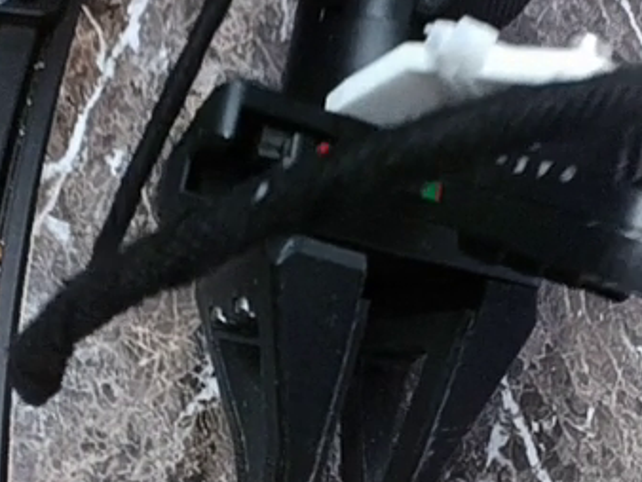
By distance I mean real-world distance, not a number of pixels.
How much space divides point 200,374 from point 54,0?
198 mm

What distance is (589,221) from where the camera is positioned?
0.072m

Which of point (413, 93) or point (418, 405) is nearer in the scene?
point (413, 93)

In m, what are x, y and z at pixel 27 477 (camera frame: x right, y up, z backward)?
(-0.111, -0.088, -0.217)

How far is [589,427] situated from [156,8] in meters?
0.305

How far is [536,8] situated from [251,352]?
351 mm

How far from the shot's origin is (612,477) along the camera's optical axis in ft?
0.915

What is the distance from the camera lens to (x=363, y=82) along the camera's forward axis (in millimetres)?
127

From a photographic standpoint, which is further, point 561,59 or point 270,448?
point 270,448

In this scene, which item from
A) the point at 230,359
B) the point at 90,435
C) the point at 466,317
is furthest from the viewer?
the point at 90,435

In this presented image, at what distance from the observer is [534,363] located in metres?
0.295

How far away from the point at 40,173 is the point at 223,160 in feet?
0.544

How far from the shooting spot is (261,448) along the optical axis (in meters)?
0.151

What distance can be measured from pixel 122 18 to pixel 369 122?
0.754 feet

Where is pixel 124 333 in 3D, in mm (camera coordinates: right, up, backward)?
(-78, -37, -251)

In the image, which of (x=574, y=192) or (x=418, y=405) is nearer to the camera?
(x=574, y=192)

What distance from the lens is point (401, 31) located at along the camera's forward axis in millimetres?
156

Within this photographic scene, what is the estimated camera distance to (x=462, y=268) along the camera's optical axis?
14.0 centimetres

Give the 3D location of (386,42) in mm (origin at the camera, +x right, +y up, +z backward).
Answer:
(16, 49, -155)

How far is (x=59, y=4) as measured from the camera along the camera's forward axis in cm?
29.7

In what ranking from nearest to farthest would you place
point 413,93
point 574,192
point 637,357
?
1. point 574,192
2. point 413,93
3. point 637,357

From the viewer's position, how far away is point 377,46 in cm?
15.5

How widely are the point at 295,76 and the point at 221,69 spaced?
6.41 inches
